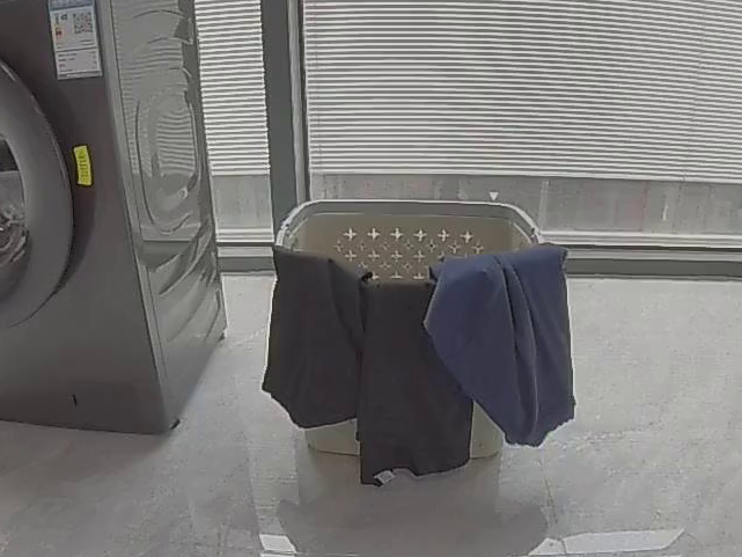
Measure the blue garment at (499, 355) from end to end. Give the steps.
Real span ≈ 24.7 cm
Edges: (493, 253), (505, 436)
Span in the image = √((505 - 493)² + (436 - 253)²) = 183 px
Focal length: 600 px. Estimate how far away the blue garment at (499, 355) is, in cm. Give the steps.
Depth = focal length · real span / span in the image = 600 · 24.7 / 183 = 81.0 cm
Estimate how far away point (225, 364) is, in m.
1.224
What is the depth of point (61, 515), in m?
0.838
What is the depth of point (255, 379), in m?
1.170
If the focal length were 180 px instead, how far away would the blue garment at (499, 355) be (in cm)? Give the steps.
Depth = focal length · real span / span in the image = 180 · 24.7 / 183 = 24.3 cm
